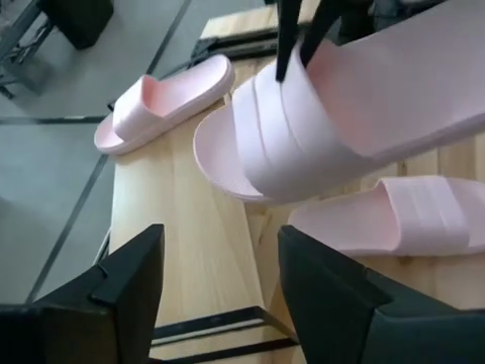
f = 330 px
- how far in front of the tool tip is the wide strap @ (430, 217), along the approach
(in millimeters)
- The wide strap @ (430, 217) is 241 millimeters ahead.
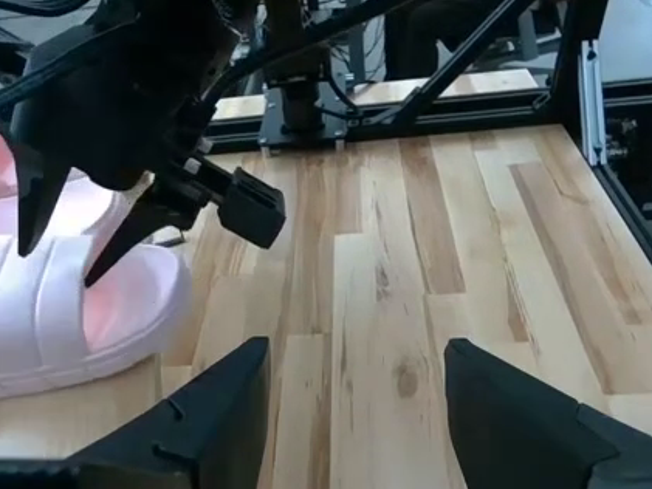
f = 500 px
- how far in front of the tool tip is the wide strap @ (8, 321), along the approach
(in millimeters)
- The wide strap @ (8, 321) is 141 millimeters ahead.
